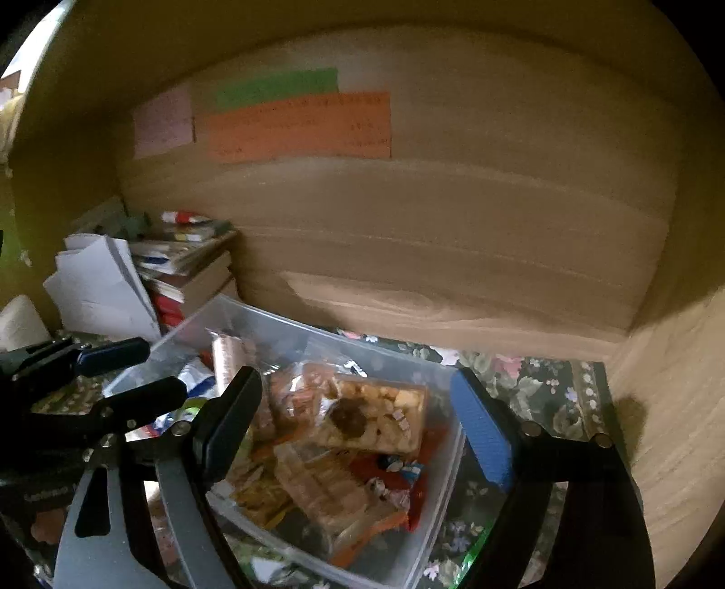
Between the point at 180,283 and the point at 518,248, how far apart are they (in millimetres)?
349

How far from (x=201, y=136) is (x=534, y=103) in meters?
0.349

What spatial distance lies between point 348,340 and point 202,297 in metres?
0.196

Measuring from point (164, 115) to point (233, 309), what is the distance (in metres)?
0.287

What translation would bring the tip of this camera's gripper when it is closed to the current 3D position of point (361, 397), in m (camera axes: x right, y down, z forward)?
(0.003, 0.024, 0.039)

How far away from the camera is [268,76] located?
0.200m

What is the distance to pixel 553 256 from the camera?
21.9 centimetres

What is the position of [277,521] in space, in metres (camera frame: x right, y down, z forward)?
(-0.049, 0.140, 0.132)

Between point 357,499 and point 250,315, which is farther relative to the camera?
point 250,315

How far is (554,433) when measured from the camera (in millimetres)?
203

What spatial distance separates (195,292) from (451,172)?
11.53 inches

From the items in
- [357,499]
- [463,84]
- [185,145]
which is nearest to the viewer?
[357,499]

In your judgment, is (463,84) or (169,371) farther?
(169,371)

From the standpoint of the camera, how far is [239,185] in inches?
11.08

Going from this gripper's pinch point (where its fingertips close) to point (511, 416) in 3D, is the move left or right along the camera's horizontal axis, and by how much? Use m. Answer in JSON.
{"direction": "right", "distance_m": 0.050}

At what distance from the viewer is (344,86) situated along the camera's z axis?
19.4 centimetres

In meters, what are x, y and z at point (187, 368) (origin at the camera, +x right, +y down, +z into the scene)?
(-0.148, 0.060, 0.212)

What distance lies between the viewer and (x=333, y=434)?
16.0 centimetres

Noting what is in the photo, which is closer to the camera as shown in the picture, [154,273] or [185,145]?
[154,273]

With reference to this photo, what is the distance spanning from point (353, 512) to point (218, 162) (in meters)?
0.353

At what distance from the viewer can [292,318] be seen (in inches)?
14.50

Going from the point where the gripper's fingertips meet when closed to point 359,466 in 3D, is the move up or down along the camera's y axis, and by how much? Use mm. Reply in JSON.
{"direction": "down", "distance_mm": 74}

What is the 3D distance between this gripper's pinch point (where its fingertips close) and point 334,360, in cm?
10.6

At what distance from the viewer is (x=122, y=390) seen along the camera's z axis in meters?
0.165

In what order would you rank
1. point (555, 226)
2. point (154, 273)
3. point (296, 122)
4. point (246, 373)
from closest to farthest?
point (246, 373), point (555, 226), point (296, 122), point (154, 273)

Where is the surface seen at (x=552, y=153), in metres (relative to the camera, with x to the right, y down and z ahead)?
(0.169, -0.126, 0.170)

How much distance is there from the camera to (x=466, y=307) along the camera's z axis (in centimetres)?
28.3
